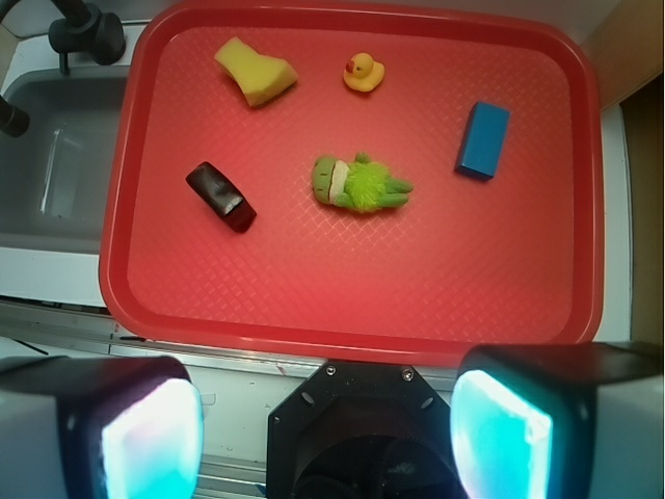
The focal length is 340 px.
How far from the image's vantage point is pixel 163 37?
11.84 inches

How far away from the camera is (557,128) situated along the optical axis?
283 mm

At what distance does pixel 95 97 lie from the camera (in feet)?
1.112

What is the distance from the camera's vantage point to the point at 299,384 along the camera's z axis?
281mm

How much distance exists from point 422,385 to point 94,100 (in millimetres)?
418

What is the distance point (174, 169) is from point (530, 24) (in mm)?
339

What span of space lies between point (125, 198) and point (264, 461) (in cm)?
24.9

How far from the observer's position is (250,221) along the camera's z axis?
0.917 ft

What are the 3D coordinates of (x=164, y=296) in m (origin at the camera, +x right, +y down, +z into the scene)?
(-0.127, 0.035, 0.284)

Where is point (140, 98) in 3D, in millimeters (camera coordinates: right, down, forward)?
(-154, -137, 291)

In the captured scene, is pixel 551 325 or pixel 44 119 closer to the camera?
pixel 551 325

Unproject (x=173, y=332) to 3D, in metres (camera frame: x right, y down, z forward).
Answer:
(-0.115, 0.062, 0.272)

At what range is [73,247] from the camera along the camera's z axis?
30.1 cm

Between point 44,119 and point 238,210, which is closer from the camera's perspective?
point 238,210

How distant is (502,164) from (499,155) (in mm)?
15

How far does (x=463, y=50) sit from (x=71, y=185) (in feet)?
1.383

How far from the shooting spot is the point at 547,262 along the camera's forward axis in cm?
27.2

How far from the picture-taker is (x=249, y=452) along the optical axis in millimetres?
278

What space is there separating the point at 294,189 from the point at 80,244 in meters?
0.202

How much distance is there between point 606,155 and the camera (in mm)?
285

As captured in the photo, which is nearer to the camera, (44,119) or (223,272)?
(223,272)
